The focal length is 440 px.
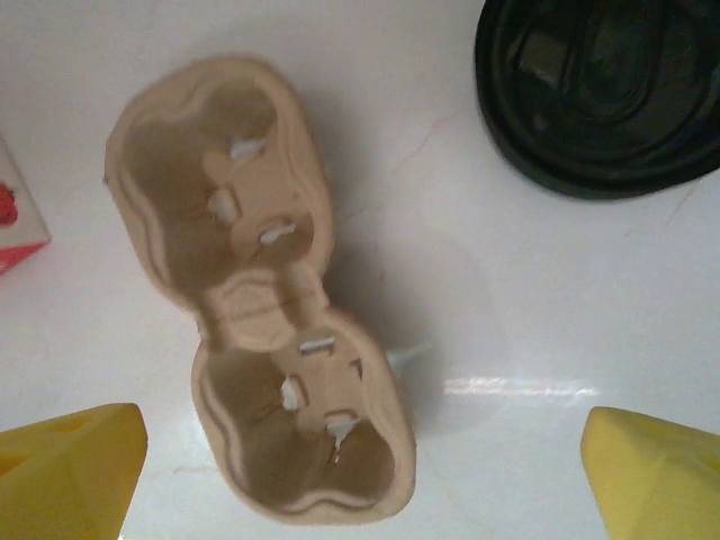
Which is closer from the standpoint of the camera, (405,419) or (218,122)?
(405,419)

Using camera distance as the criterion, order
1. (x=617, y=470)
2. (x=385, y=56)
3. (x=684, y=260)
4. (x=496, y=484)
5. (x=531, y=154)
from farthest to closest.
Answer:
(x=496, y=484) > (x=385, y=56) > (x=684, y=260) > (x=531, y=154) > (x=617, y=470)

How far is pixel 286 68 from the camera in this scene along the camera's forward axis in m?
0.214

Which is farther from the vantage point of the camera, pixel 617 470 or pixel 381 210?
pixel 381 210

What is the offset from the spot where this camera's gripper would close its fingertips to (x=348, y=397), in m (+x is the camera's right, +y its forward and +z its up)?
(-0.007, 0.142, -0.034)

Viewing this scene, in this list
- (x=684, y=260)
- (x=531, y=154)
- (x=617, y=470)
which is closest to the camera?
(x=617, y=470)

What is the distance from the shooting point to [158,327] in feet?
0.890

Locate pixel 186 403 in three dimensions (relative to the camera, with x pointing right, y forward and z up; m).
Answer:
(-0.108, 0.276, -0.083)

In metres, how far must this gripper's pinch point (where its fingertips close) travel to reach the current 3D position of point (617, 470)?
0.049

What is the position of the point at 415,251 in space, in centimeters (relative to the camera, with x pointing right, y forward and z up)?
(2.7, 21.0, 0.9)

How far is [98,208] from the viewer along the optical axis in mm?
269

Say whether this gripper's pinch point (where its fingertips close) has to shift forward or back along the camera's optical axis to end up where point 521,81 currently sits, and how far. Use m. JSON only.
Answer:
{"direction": "forward", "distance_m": 0.054}

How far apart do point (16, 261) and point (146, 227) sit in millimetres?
158

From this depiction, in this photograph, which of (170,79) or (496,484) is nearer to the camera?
(170,79)

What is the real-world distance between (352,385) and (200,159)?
0.142m

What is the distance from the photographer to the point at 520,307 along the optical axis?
0.654 ft

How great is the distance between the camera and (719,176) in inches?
6.54

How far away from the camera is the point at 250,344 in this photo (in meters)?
0.201

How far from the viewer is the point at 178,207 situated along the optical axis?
21.7cm

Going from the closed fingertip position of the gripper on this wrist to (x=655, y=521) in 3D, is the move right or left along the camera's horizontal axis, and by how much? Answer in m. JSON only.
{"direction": "right", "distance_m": 0.048}

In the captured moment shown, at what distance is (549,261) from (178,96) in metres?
0.174

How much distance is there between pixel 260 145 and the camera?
22.5cm

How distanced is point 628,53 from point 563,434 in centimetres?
16.0

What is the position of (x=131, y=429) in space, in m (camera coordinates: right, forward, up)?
(-0.047, 0.090, -0.033)

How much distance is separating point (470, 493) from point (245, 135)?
21.3 centimetres

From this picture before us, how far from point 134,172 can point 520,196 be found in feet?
0.579

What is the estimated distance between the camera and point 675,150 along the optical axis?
0.438 ft
